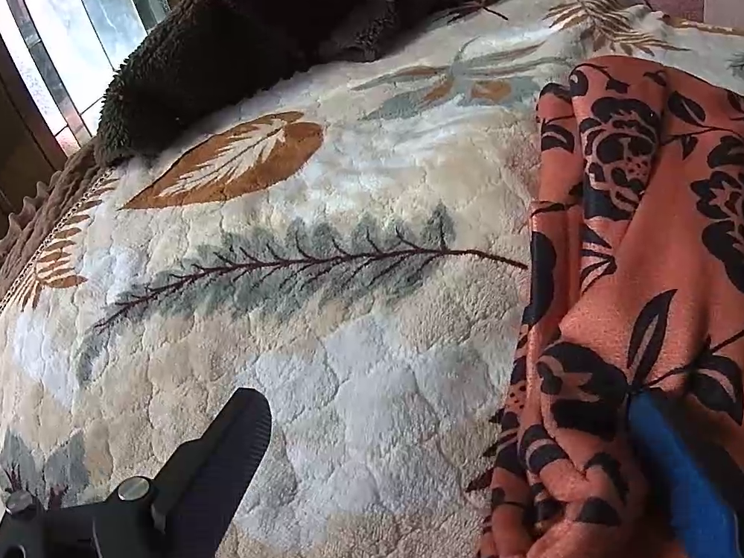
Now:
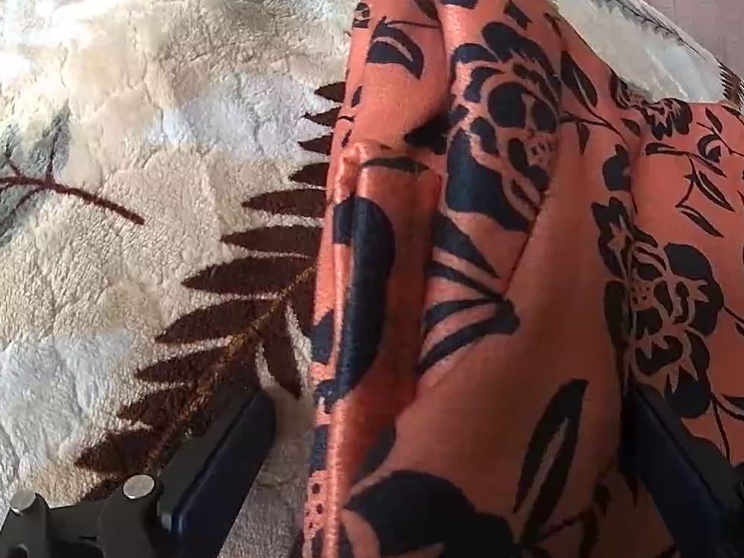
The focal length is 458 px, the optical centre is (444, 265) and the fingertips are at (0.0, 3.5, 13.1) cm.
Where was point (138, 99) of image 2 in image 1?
[502, 192]
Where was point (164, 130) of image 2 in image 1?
[526, 210]
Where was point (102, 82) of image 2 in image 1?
[467, 184]
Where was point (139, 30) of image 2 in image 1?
[485, 148]
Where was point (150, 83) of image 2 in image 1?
[508, 182]
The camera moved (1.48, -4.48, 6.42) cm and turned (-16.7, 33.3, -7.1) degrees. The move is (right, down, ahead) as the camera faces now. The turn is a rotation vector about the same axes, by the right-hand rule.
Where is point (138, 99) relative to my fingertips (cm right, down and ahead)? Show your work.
In image 1: (502, 192)
Lens distortion: too large to triangulate
Depth ~ 11.6 cm
Right of the camera ~ -9.8 cm
Down from the camera ~ -5.3 cm
From the fingertips = (right, down, depth) - fingertips = (-9.8, -5.3, 11.6) - (0.0, 3.5, 13.1) = (-9.8, -8.8, -1.5) cm
Is that point where the fingertips would close? no
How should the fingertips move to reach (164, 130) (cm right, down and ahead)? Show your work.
In image 1: (526, 210)
Lens distortion: too large to triangulate
Depth ~ 11.9 cm
Right of the camera ~ -8.8 cm
Down from the camera ~ -4.2 cm
From the fingertips = (right, down, depth) - fingertips = (-8.8, -4.2, 11.9) - (0.0, 3.5, 13.1) = (-8.8, -7.7, -1.2) cm
Is that point where the fingertips would close? no
